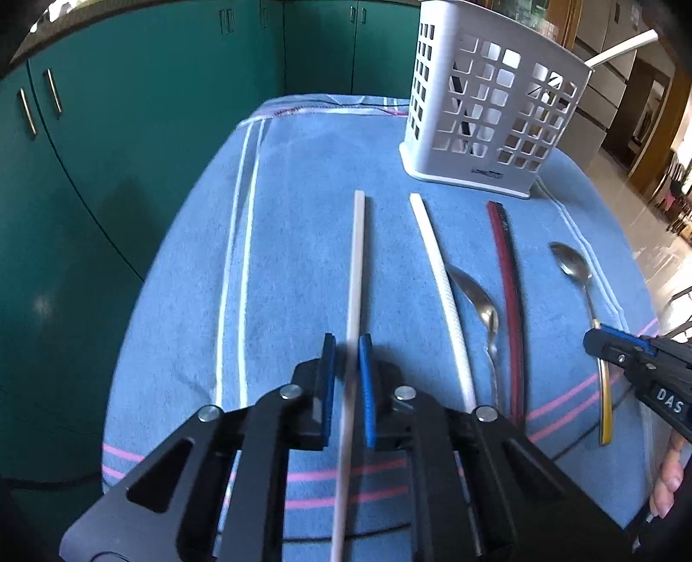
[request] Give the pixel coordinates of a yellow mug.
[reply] I'd need a view that shows the yellow mug, and this one doesn't.
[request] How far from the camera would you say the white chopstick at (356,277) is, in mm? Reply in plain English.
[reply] Somewhere near 156 mm.
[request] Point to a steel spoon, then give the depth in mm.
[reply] (480,303), 145 mm
